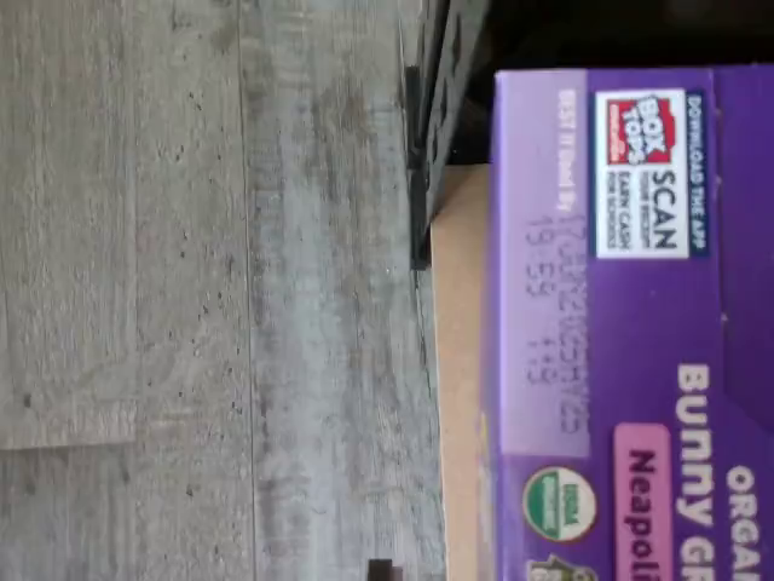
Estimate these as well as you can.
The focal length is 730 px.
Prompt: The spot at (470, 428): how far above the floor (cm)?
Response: 7.4 cm

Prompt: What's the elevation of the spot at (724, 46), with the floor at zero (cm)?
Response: 12.9 cm

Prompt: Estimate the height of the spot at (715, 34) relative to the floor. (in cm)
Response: 13.4 cm

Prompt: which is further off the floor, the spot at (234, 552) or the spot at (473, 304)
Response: The spot at (473, 304)

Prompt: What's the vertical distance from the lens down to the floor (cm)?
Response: 37.5 cm

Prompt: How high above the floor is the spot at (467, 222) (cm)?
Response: 7.4 cm

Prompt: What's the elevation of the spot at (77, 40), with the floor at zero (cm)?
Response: 0.0 cm

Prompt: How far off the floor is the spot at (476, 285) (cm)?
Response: 7.4 cm

